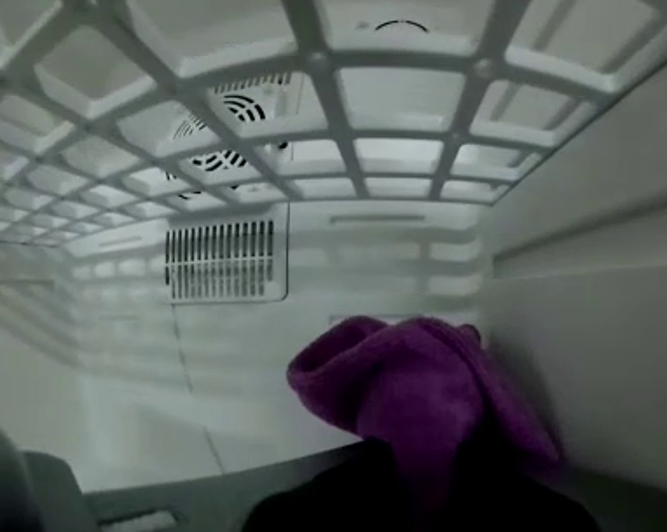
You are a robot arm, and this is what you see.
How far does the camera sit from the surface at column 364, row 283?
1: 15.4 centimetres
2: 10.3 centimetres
1
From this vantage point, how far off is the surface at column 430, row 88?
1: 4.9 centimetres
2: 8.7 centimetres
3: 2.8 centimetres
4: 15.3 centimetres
4
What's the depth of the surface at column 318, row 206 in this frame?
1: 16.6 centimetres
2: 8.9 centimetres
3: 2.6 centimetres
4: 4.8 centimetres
1
